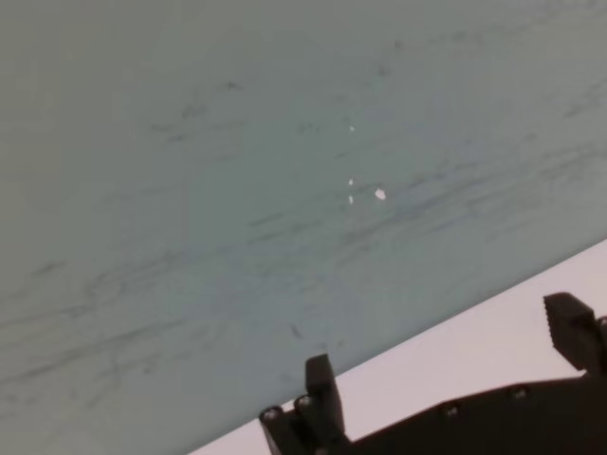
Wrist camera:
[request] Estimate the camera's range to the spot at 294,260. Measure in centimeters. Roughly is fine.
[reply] roughly 44 centimeters
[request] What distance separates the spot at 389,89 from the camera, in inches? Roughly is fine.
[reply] roughly 18 inches
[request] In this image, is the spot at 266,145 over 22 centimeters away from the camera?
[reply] yes
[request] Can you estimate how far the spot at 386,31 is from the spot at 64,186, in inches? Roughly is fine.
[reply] roughly 11 inches
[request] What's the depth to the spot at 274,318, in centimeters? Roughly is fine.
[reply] roughly 44 centimeters
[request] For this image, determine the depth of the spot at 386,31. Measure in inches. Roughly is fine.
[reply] roughly 18 inches
